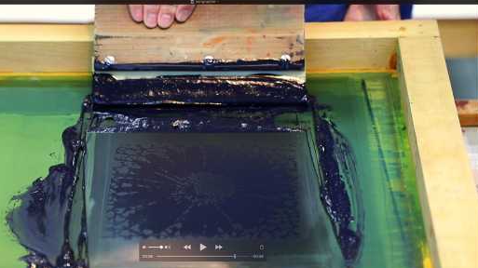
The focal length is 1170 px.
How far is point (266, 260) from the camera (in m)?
1.196
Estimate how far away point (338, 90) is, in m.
1.369
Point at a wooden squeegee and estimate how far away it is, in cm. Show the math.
Position in the image: (204, 38)
Endpoints: (94, 42), (303, 36)
Size in pixels = √((303 − 94)² + (42 − 36)²) = 209 px
Real size ≈ 24.0 cm
Distance = focal length × real size / size in pixels = 1170 × 24.0 / 209 = 134.4 cm
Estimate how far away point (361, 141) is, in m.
1.309
